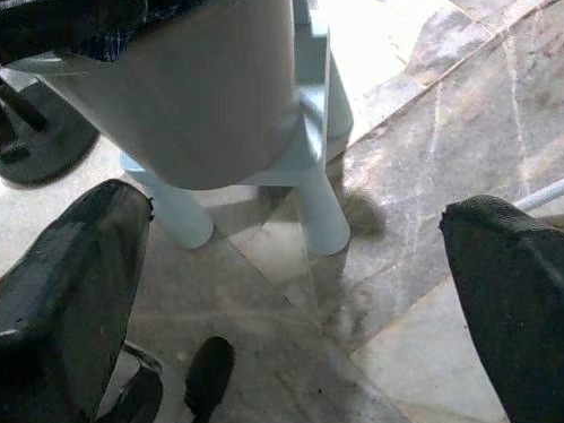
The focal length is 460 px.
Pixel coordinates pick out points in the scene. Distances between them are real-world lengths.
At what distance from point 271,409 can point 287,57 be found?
0.548 meters

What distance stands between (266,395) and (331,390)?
106 mm

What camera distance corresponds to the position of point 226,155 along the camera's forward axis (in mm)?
509

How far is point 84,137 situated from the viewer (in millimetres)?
1000

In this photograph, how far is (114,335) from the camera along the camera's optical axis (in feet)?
0.263

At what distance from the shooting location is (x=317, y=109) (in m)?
0.629

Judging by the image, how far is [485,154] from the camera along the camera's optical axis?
84.3cm

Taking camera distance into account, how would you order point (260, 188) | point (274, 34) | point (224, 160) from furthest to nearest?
point (260, 188)
point (224, 160)
point (274, 34)

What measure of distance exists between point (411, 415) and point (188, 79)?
23.62 inches

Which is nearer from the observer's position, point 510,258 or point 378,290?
point 510,258

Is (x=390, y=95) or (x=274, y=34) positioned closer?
(x=274, y=34)

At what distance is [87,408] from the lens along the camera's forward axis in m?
0.072

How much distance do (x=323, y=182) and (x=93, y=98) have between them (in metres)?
0.356

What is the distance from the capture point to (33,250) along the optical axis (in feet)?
0.230

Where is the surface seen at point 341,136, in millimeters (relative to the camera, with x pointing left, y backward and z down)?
(-116, -904, -147)

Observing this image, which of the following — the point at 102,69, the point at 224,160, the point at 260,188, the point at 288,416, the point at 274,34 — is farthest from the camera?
the point at 260,188

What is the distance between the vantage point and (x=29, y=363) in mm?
58

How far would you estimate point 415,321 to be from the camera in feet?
2.477

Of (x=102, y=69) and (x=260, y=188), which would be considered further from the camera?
(x=260, y=188)

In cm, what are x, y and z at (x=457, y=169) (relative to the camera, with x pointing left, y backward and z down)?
(-31.4, -84.1, -7.6)

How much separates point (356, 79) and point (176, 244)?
19.43 inches

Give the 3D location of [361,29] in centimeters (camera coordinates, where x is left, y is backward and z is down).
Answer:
(-17.1, -100.0, -39.4)

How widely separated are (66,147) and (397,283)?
0.751 meters
